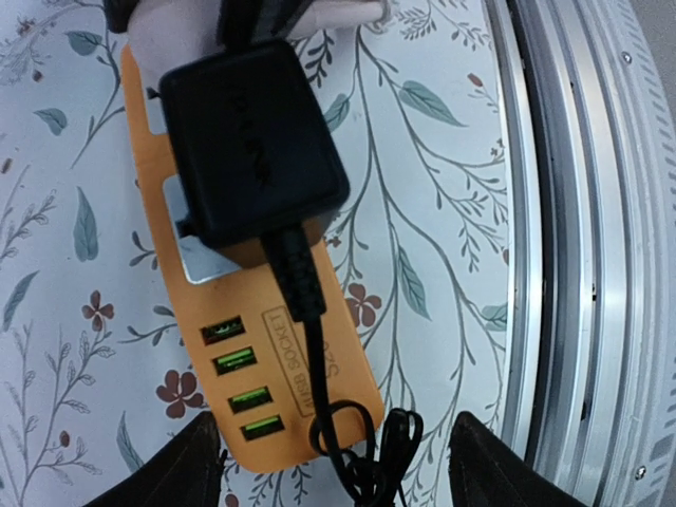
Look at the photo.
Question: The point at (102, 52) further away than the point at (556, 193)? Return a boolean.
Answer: false

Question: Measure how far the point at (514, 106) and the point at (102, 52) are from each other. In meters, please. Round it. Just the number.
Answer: 0.21

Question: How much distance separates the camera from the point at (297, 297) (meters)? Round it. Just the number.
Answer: 0.06

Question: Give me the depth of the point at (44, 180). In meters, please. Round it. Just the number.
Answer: 0.12

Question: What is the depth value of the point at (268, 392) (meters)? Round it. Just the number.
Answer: 0.10

